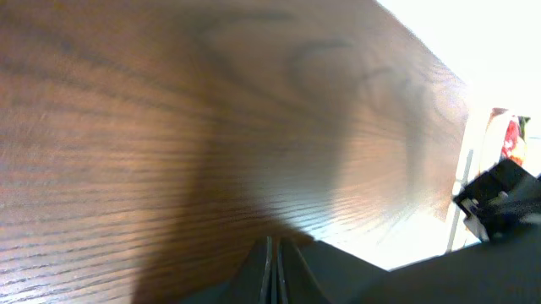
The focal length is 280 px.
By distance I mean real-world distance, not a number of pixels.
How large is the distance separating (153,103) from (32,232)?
87 millimetres

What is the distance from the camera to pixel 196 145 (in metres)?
0.19

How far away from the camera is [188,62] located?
6.75 inches

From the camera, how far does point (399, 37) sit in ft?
1.24

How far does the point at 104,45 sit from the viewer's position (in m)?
0.14

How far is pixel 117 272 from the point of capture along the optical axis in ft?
0.54

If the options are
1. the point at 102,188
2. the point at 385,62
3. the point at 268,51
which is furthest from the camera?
the point at 385,62

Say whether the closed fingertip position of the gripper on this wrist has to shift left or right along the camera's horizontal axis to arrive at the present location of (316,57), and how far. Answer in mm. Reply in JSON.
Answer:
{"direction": "right", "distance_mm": 43}

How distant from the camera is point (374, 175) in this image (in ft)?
1.31

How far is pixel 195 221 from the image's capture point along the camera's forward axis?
197 mm

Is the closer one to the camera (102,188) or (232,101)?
(102,188)

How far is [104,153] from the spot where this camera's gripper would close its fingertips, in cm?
10.9

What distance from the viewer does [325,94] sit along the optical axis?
27.8 cm

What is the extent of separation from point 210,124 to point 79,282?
0.389 ft

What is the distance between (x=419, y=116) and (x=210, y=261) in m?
0.45

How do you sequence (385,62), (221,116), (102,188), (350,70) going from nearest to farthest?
(102,188) < (221,116) < (350,70) < (385,62)

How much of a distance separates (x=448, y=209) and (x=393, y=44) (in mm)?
686

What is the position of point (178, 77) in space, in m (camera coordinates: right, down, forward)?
(-0.058, -0.047, 0.169)

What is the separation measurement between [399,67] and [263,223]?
306mm

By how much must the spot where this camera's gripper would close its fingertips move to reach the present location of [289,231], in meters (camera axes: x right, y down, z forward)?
(0.018, 0.047, 0.183)

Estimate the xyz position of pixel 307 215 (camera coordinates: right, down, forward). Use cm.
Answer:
(3.8, 6.8, 29.6)

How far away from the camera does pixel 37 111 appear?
0.12 meters

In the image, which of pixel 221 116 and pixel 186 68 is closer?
pixel 186 68

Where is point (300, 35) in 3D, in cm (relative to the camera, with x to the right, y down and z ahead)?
(2.5, -10.2, 23.8)

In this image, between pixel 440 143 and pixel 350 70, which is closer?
pixel 350 70

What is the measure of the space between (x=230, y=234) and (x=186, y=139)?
0.09 meters

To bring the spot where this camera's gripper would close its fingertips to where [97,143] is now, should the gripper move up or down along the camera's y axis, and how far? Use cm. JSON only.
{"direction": "up", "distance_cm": 3.9}
